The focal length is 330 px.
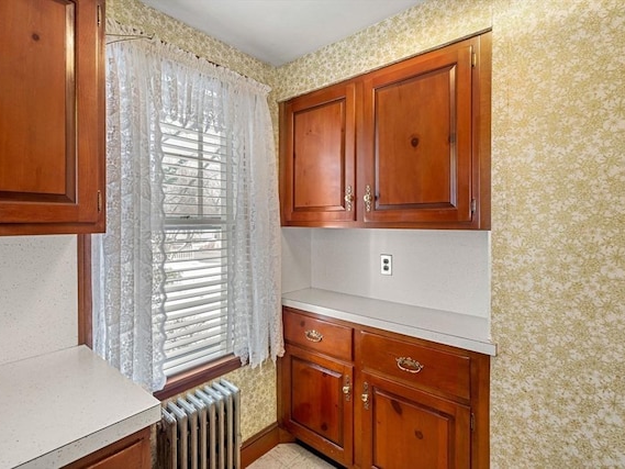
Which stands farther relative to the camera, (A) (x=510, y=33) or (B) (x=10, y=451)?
(A) (x=510, y=33)

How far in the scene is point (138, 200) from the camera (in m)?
1.40

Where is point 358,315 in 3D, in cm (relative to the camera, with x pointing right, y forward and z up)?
(24, 177, -43)

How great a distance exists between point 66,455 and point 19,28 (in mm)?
1087

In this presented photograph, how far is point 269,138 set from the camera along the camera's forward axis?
2001 mm

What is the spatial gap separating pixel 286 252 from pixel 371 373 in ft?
3.16

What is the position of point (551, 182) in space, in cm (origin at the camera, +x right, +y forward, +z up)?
(86, 124, 19)

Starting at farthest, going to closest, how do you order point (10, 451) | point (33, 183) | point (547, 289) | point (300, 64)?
1. point (300, 64)
2. point (547, 289)
3. point (33, 183)
4. point (10, 451)

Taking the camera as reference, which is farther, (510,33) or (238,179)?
(238,179)

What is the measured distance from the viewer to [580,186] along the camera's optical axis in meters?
1.18

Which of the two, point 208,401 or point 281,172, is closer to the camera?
point 208,401

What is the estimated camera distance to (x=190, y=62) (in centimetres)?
161

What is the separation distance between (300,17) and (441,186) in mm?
1077

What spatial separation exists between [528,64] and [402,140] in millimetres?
552

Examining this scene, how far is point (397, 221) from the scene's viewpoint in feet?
5.51

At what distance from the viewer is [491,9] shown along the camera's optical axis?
136 cm

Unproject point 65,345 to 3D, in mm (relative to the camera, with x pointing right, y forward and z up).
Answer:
(-955, 1243, -427)

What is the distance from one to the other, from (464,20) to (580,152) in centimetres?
73

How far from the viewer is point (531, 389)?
129 cm

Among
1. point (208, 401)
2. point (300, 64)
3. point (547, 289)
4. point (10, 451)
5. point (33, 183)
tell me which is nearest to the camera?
point (10, 451)

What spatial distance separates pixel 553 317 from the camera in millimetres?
1242

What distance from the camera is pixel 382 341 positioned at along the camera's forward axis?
1680 mm

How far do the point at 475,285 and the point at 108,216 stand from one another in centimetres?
178
